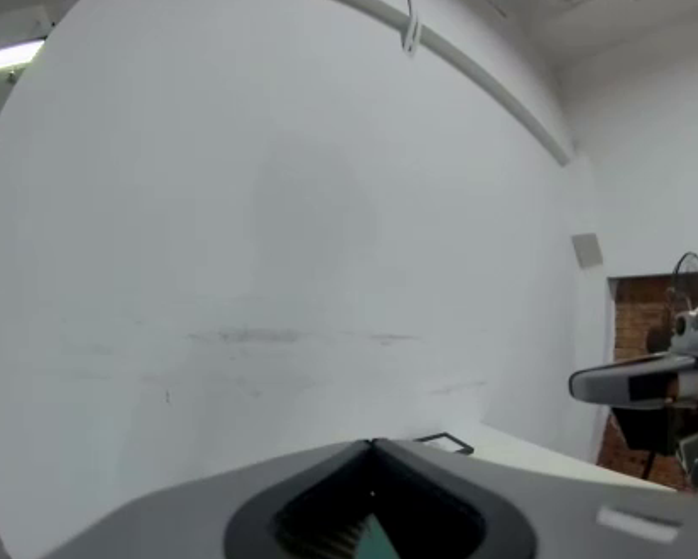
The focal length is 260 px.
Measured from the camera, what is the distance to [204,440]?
37.3 cm

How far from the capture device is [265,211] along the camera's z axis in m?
0.478

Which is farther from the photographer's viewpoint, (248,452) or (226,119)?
(226,119)

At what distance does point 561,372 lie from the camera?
1.005m

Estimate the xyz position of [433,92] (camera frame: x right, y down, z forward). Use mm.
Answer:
(269, -626, 748)

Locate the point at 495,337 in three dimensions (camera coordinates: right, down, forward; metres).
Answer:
(0.478, 0.179, 0.748)

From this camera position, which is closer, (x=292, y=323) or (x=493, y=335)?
(x=292, y=323)

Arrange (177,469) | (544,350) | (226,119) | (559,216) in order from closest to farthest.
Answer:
(177,469) → (226,119) → (544,350) → (559,216)

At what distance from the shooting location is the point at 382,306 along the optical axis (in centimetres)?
56.8

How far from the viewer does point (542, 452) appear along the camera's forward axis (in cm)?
46.6

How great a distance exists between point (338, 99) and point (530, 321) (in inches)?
39.13

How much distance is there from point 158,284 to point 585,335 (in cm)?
183.2

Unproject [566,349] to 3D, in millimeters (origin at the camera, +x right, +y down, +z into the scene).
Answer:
(1133, 327, 1047)

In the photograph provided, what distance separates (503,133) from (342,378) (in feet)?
3.722

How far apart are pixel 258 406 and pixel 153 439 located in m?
0.204

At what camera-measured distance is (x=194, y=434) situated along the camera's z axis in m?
0.368

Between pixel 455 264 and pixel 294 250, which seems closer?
pixel 294 250

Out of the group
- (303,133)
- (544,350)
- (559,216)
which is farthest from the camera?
(559,216)

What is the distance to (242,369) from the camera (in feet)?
1.395

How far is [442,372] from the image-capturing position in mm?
629

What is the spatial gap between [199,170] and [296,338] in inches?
14.36

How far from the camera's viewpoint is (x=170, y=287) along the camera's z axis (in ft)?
1.283

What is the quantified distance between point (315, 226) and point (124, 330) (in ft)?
1.295
